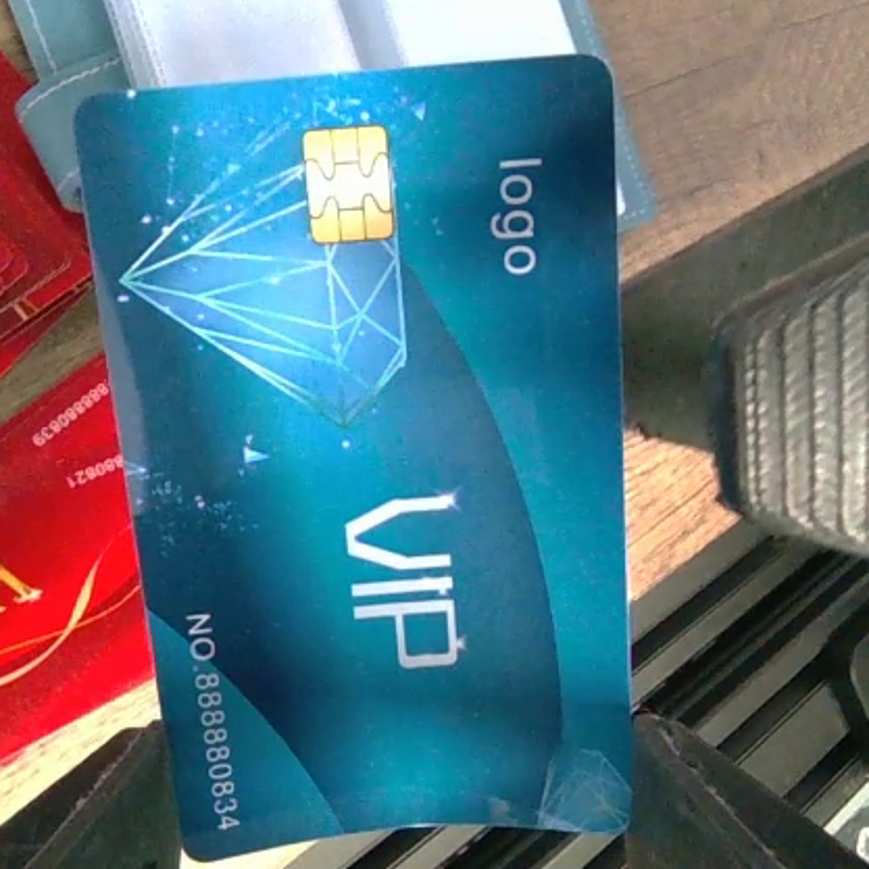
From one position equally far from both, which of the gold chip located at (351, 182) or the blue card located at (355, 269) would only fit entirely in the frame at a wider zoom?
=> the blue card
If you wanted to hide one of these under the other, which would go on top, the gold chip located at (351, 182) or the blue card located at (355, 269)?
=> the blue card
